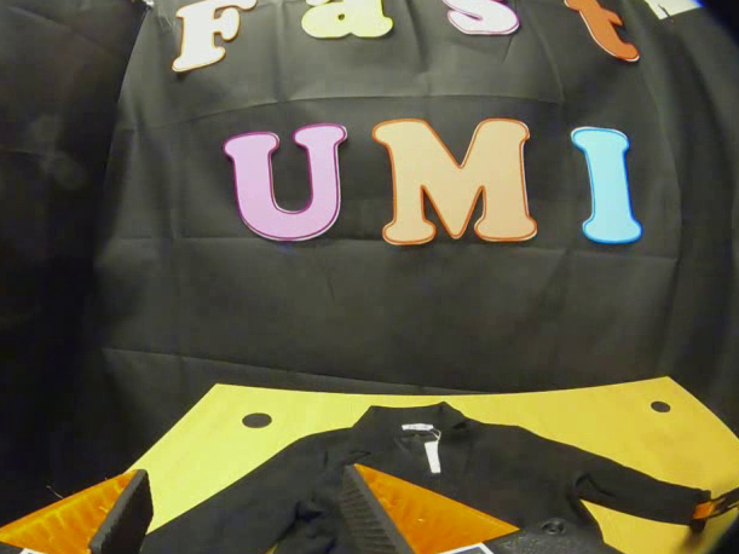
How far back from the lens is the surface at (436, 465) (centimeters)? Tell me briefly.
The surface at (436, 465) sits 46.3 centimeters from the camera.

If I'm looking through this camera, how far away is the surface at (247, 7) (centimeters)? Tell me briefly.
The depth of the surface at (247, 7) is 79.1 centimeters.

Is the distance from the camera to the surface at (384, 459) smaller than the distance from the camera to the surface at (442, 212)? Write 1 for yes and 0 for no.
1

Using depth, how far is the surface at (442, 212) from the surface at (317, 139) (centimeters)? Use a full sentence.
In the real scene, the surface at (442, 212) and the surface at (317, 139) are separated by 32.5 centimeters, point to point.

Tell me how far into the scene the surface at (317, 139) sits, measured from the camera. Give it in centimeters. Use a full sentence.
Relative to the camera, the surface at (317, 139) sits at a depth of 80.8 centimeters.

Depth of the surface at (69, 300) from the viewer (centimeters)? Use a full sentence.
The camera's distance to the surface at (69, 300) comes out to 65.8 centimeters.

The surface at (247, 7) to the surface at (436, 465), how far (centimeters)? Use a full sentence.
The distance of the surface at (247, 7) from the surface at (436, 465) is about 125.1 centimeters.

